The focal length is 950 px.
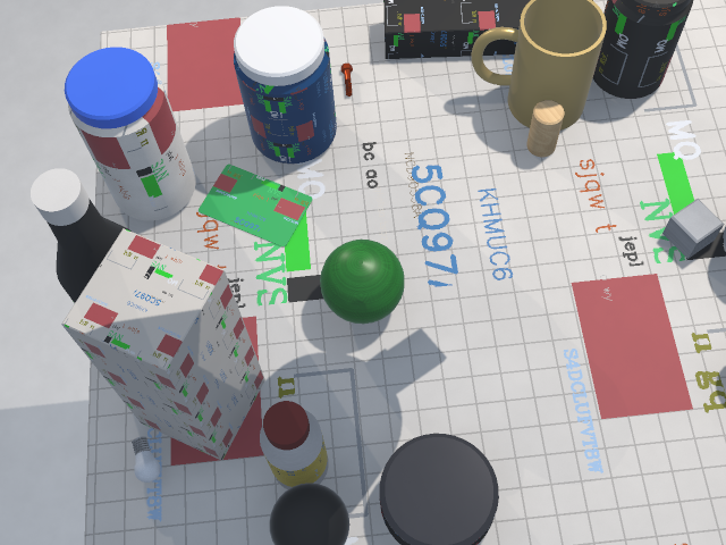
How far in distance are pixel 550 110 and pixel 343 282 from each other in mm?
235

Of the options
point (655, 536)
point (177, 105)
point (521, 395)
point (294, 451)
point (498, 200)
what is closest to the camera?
point (294, 451)

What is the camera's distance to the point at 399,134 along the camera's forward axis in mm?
852

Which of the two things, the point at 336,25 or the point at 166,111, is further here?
the point at 336,25

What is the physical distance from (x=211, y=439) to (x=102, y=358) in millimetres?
119

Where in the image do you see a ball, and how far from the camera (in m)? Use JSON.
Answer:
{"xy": [362, 282], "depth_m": 0.717}

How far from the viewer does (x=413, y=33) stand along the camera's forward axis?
33.77 inches

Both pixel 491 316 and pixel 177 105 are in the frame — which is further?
pixel 177 105

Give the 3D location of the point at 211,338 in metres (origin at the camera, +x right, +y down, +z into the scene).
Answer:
(-0.096, 0.042, 0.602)

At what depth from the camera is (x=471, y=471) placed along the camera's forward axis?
0.68 metres

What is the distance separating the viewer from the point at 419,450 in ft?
2.25

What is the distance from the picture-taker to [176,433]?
708 millimetres

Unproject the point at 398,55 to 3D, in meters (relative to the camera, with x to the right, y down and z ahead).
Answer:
(0.033, -0.202, 0.884)

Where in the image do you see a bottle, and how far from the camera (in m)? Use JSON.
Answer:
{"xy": [293, 445], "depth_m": 0.627}

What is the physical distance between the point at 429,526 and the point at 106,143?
365mm

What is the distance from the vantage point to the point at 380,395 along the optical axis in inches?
29.26

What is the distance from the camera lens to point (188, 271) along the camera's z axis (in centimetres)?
57.8

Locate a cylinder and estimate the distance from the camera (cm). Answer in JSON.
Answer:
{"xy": [545, 127], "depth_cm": 79.5}

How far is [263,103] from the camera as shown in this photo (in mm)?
762

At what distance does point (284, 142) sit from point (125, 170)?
138 millimetres

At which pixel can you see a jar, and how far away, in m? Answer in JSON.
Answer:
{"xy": [131, 132], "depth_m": 0.704}
